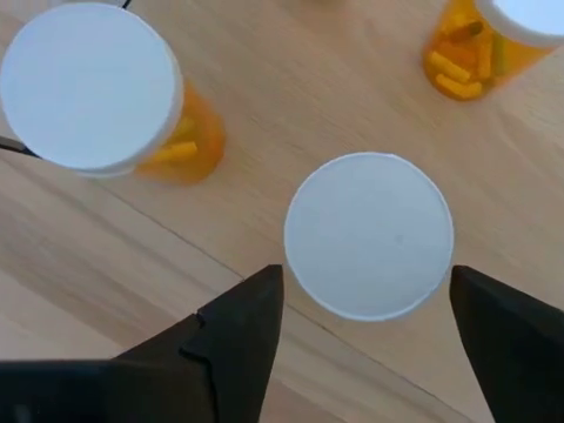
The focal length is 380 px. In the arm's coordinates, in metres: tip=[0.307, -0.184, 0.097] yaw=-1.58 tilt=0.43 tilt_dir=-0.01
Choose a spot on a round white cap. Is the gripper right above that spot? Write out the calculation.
Round white cap: at (541, 22)
Spot straight below the gripper: (372, 278)
Gap right in the image ≈ 0.046 m
Gap up in the image ≈ 0.072 m
Image right, in the arm's axes = (cos(yaw), sin(yaw)) = (cos(-1.58), sin(-1.58)) = (-0.009, -1.000)
Image up, in the arm's axes = (-sin(yaw), cos(yaw)) = (1.000, -0.009)
Move = gap right × image right + gap up × image up = 0.046 × (-0.009, -1.000) + 0.072 × (1.000, -0.009) = (0.072, -0.047) m
New position = tip + move = (0.307, -0.184) + (0.072, -0.047) = (0.379, -0.231) m
Length of the move = √(0.072² + (-0.047)²) = 0.086 m
Lined up (within 0.02 m)? 0.086 ≥ 0.02, so no
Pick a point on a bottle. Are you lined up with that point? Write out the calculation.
Bottle: at (496, 34)
Spot straight below the gripper: (372, 278)
Gap right in the image ≈ 0.039 m
Gap up in the image ≈ 0.075 m
Image right, in the arm's axes = (cos(yaw), sin(yaw)) = (cos(-1.58), sin(-1.58)) = (-0.009, -1.000)
Image up, in the arm's axes = (-sin(yaw), cos(yaw)) = (1.000, -0.009)
Move = gap right × image right + gap up × image up = 0.039 × (-0.009, -1.000) + 0.075 × (1.000, -0.009) = (0.075, -0.040) m
New position = tip + move = (0.307, -0.184) + (0.075, -0.040) = (0.382, -0.224) m
Length of the move = √(0.075² + (-0.040)²) = 0.085 m
Lined up (within 0.02 m)? 0.085 ≥ 0.02, so no
